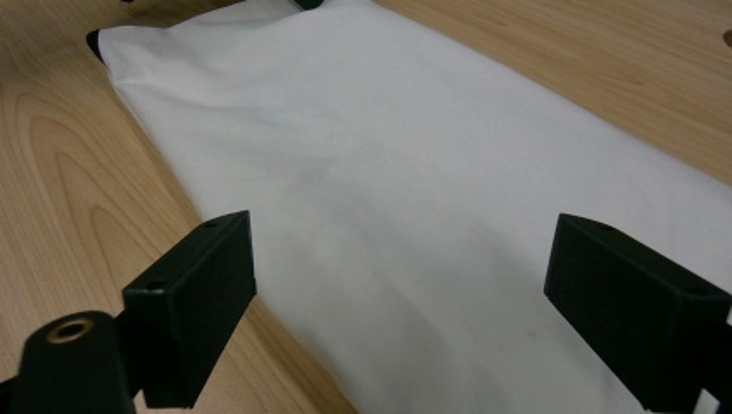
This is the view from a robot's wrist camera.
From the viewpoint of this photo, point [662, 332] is 0.07 m away.
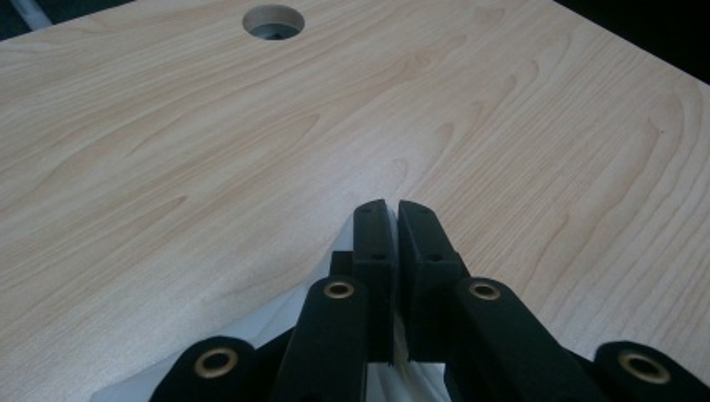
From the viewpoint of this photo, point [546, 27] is 0.33 m away.
